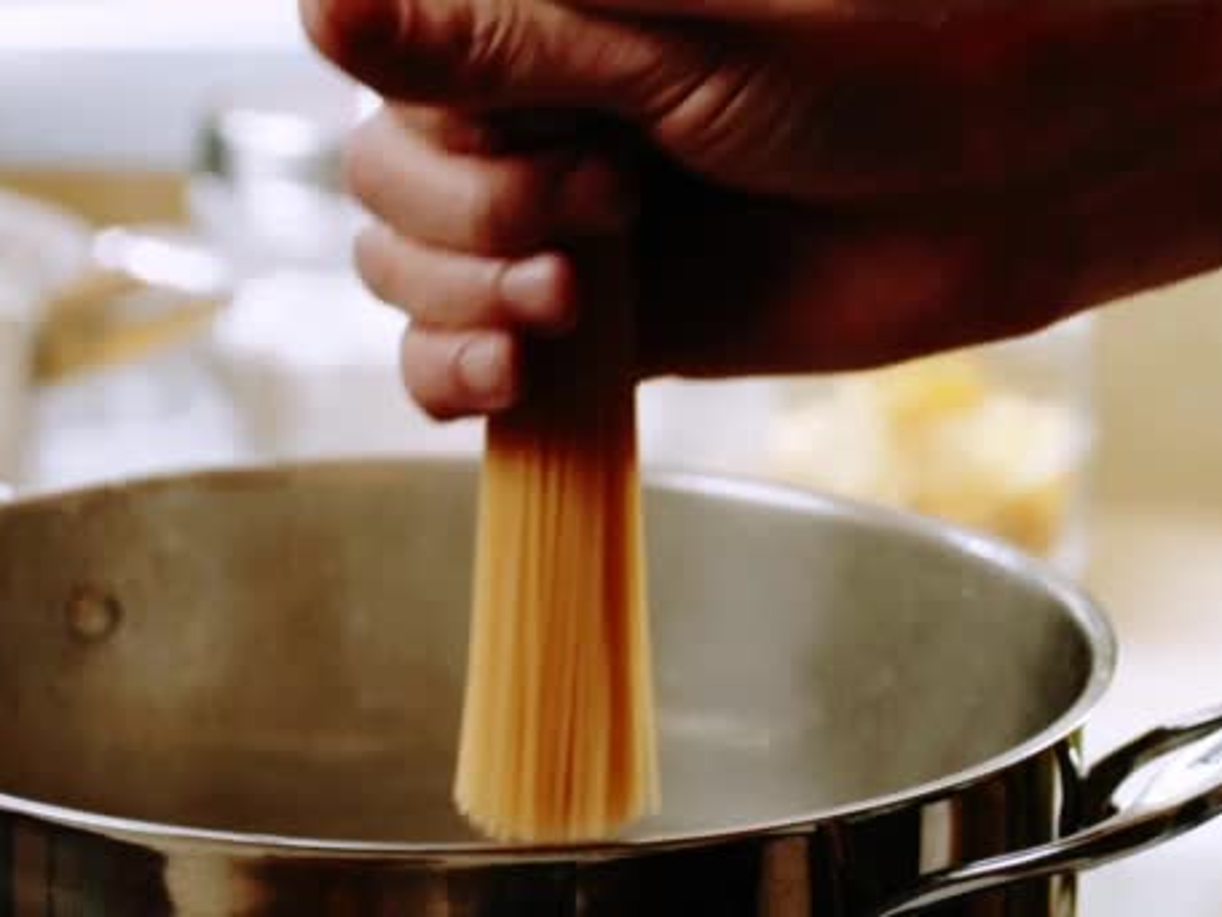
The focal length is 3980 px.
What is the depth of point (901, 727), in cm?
77.6
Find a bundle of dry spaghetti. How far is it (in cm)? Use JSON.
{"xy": [564, 607], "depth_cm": 73.0}
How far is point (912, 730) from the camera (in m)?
0.774
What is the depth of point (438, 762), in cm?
81.8
